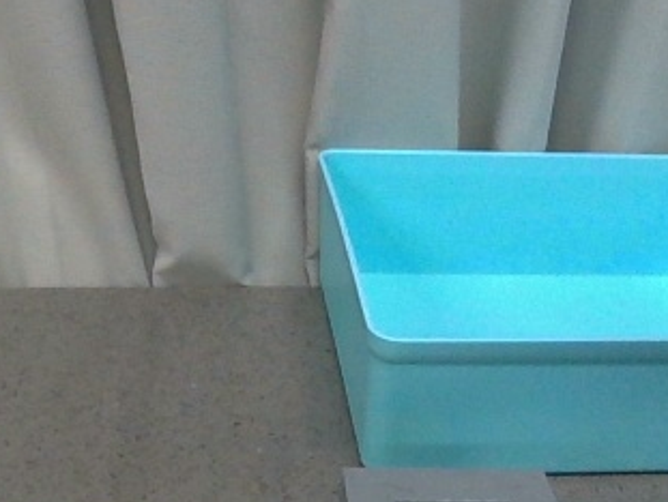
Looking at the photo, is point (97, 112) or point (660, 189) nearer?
point (97, 112)

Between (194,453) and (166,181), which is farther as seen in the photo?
(166,181)

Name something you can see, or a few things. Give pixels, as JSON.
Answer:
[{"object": "box", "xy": [613, 400]}]

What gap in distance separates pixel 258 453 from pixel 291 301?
0.17 meters

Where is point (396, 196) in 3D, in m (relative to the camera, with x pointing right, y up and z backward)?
(0.044, 0.039, -0.646)

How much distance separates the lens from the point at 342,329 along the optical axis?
1.762 feet

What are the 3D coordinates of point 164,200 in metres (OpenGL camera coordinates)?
(-0.118, 0.035, -0.594)

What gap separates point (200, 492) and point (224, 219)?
0.737 feet

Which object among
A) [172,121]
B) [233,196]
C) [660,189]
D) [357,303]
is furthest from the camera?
[660,189]

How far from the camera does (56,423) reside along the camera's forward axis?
0.50 m

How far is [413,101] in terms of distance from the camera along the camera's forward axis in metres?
0.62

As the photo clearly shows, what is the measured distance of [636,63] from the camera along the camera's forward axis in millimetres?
624

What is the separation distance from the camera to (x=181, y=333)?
59.2 cm

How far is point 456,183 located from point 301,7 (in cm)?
17.0

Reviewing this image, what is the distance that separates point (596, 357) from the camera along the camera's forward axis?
1.452 feet

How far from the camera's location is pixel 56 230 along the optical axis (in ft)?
2.02

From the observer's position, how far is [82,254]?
2.050 feet

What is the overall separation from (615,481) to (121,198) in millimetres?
369
